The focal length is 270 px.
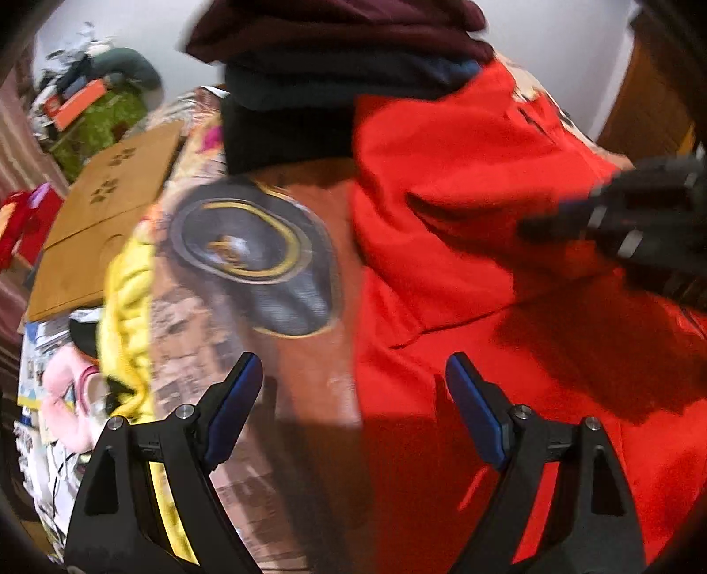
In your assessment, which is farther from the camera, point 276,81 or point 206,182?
point 206,182

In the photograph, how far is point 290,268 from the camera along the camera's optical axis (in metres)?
0.177

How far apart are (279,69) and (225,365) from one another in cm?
20.8

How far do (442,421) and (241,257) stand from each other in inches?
6.18

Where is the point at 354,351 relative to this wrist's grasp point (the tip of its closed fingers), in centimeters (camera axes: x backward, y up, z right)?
(-2.9, -0.6, 0.1)

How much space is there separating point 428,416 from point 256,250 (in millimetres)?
148

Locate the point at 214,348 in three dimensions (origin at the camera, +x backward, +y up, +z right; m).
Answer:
(-0.144, -0.038, -0.083)

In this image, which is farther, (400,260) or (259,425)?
(400,260)

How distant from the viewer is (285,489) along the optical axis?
0.117 metres

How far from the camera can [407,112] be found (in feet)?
0.599

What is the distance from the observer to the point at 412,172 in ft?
0.620

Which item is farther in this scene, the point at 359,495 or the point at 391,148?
the point at 391,148

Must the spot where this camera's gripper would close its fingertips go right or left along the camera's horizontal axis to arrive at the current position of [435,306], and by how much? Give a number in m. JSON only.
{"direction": "right", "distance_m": 0.048}

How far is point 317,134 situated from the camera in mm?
222

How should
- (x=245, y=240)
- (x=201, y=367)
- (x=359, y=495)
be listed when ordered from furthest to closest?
(x=245, y=240)
(x=201, y=367)
(x=359, y=495)

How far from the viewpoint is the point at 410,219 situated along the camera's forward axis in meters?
0.170

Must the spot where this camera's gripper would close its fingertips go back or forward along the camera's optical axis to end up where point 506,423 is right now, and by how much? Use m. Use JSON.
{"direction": "back", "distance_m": 0.066}

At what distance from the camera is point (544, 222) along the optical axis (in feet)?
0.382

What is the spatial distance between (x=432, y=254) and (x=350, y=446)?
0.393 feet

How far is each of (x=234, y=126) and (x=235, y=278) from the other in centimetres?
15.8

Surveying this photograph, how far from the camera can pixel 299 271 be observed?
0.177m

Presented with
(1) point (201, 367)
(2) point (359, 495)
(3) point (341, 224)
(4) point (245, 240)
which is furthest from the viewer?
(3) point (341, 224)

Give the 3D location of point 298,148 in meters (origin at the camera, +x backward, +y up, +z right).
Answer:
(-0.227, 0.128, -0.051)

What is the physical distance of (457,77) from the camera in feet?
0.586

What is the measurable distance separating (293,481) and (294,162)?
0.831 ft

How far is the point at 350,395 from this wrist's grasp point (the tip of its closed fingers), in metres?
0.032

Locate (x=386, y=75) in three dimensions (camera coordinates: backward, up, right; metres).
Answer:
(-0.170, 0.170, 0.027)
